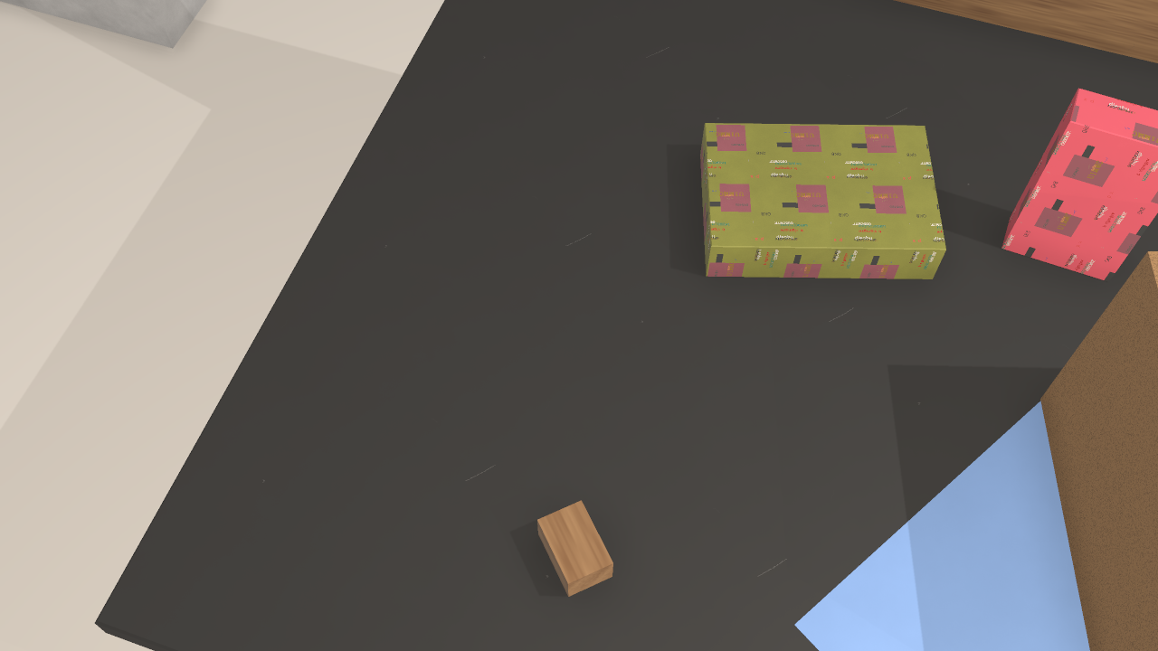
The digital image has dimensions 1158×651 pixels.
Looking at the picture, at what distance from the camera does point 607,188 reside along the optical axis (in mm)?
1115

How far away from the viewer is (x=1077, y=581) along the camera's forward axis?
0.918 metres

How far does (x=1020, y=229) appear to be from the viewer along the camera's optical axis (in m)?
1.050

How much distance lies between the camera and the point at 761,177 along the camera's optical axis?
1.061 m

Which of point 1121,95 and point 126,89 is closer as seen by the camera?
point 1121,95

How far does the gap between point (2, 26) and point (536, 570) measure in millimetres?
1835

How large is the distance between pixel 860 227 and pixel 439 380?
387 mm

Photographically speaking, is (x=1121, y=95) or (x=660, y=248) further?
(x=1121, y=95)

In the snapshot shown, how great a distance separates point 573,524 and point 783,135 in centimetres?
41.6

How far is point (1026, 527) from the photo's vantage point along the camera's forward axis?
0.944 m

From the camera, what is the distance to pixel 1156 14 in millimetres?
1149

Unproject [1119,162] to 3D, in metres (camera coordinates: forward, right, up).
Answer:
(0.944, 0.428, 0.129)

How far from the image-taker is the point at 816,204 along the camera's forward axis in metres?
1.046

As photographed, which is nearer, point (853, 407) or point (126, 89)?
point (853, 407)

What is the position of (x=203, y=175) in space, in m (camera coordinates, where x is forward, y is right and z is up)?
(2.054, -0.647, 0.258)

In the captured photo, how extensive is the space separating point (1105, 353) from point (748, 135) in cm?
36.9

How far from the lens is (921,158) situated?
3.519 feet
